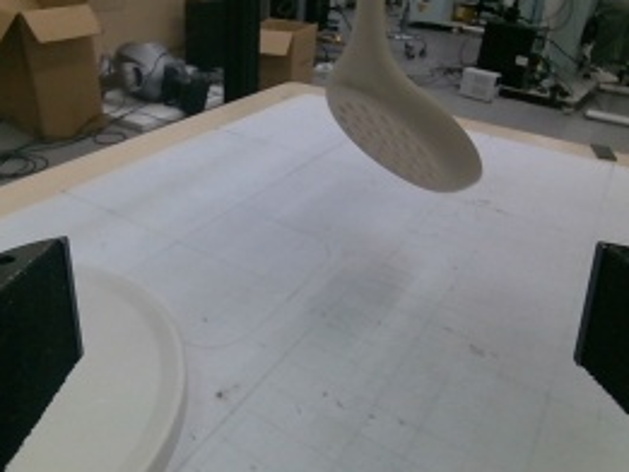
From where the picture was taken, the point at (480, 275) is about 37 cm away.
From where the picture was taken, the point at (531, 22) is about 332 cm away.
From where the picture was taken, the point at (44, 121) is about 205 cm away.
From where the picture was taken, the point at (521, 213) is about 46 cm away.
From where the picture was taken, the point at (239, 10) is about 164 cm away.
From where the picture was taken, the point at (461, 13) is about 421 cm away.
